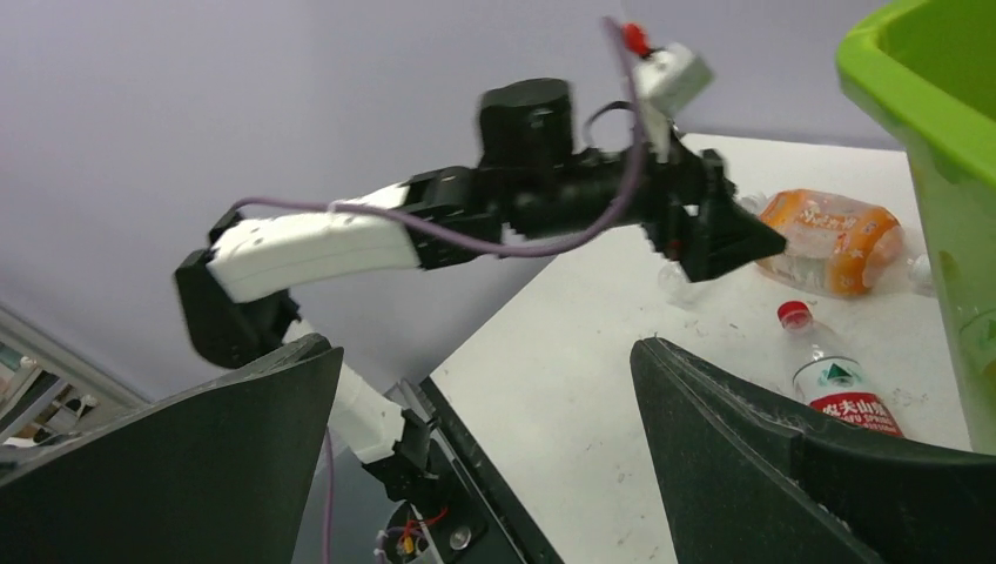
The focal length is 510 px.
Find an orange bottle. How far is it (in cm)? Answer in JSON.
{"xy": [841, 232], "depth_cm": 57.3}
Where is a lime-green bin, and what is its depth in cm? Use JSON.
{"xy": [917, 53], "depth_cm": 27.0}
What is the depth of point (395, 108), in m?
0.80
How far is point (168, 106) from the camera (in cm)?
67.0
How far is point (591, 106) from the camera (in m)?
0.95
